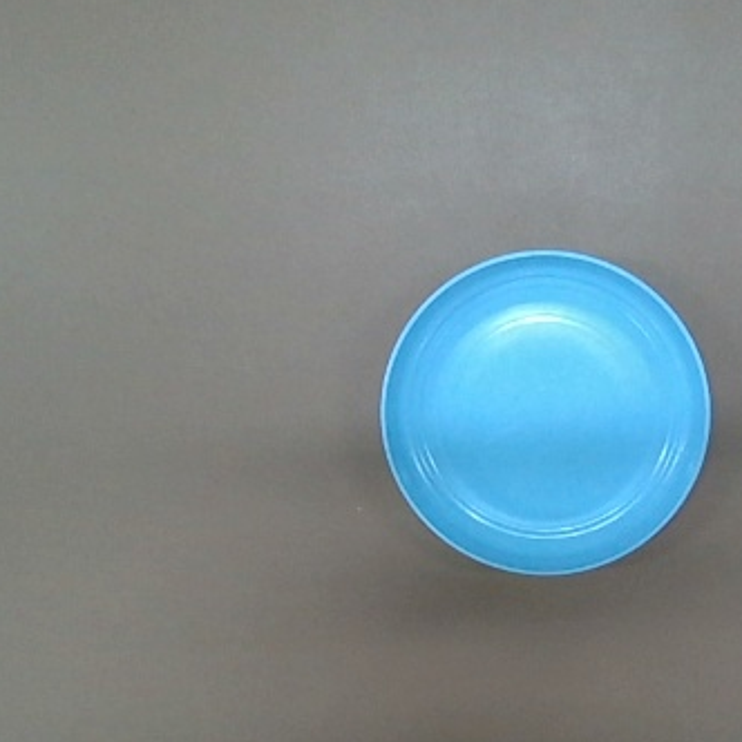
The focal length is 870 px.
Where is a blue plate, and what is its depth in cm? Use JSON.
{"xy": [546, 385], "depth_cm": 53.4}
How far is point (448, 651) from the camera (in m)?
0.58
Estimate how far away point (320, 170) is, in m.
0.52
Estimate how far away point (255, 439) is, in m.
0.56
